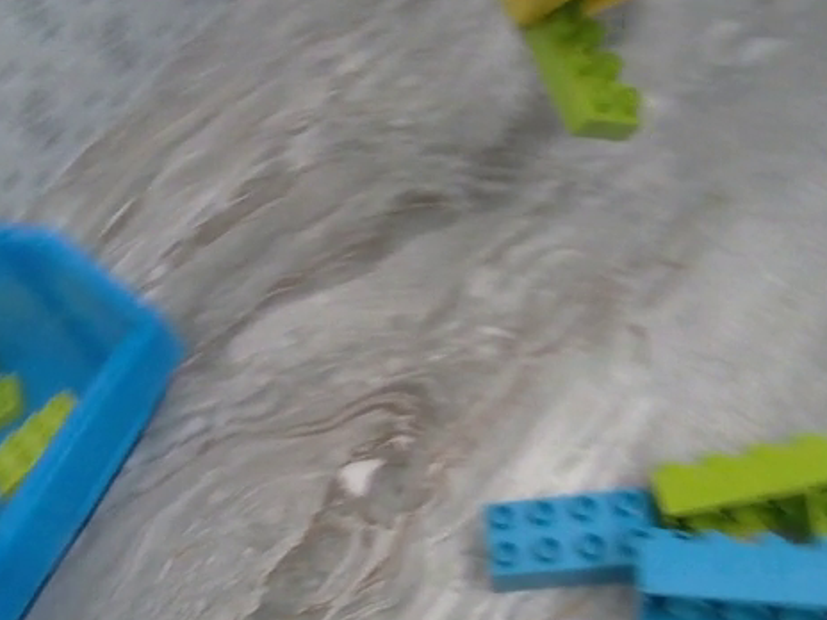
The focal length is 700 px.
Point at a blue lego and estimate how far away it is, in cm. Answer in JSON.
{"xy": [564, 540], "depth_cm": 27.1}
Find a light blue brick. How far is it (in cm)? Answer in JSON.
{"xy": [774, 592], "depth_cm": 20.6}
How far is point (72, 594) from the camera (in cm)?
35.5
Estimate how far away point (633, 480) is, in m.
0.296
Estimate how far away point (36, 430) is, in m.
0.398
